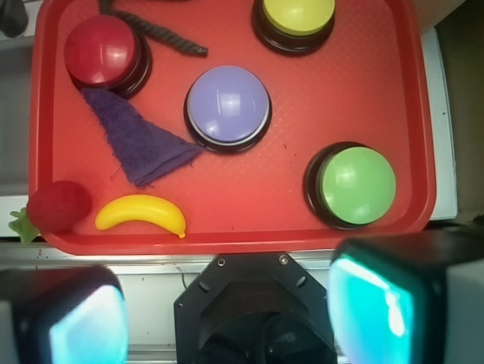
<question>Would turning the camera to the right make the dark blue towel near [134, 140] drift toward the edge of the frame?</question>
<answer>Yes</answer>
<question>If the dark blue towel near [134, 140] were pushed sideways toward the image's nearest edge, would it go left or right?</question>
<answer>Left</answer>
